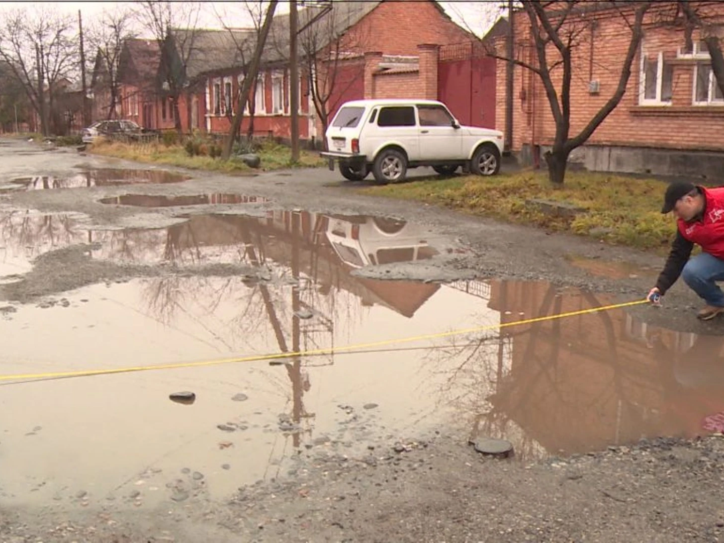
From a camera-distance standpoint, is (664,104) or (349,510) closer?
(349,510)

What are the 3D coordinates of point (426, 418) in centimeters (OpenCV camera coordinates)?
(38, 86, 472)

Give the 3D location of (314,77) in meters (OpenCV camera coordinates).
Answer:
(-1.66, -6.82, 28.33)

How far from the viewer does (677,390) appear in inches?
204

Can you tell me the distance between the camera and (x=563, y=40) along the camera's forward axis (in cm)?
1822

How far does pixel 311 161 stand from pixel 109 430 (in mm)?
21248

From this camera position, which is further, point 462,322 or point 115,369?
point 462,322

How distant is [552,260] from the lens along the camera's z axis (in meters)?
9.36

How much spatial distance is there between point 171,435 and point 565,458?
2.12 metres

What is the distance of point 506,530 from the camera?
11.1 ft

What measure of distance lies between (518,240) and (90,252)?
545cm

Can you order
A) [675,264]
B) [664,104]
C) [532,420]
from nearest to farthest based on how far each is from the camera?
[532,420] < [675,264] < [664,104]

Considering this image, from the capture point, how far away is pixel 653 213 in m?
11.0

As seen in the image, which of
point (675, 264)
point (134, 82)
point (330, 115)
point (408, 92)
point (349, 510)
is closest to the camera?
point (349, 510)

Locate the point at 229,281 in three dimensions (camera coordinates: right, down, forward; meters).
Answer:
(-1.36, 0.10, 8.24)

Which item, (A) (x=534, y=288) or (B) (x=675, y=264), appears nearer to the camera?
(B) (x=675, y=264)

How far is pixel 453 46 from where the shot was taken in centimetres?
2372

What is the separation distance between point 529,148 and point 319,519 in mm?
17322

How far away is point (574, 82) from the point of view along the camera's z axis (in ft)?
60.4

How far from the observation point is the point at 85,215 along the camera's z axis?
43.6ft

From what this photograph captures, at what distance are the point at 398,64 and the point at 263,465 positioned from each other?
88.4 ft

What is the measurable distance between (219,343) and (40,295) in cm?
238

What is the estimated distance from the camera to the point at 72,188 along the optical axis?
18.3m
